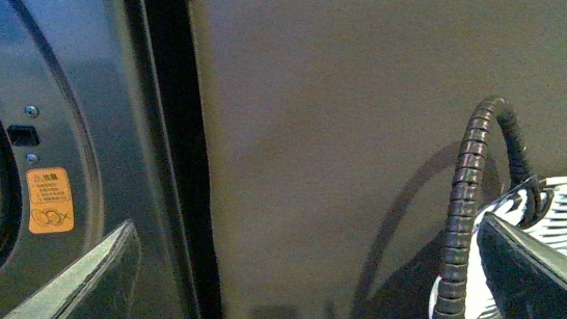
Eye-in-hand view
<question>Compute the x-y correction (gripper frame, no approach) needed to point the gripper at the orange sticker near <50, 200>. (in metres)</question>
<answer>To line the gripper up with the orange sticker near <50, 200> in its own frame, it should move 0.168 metres to the left and 0.127 metres down.</answer>
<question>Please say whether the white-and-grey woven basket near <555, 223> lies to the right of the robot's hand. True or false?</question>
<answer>true</answer>
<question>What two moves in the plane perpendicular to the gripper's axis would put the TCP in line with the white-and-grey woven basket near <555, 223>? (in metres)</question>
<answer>Move the gripper 0.198 metres to the right and 0.131 metres down.</answer>
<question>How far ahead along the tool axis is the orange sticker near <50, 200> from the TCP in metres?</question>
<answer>About 0.165 metres.</answer>
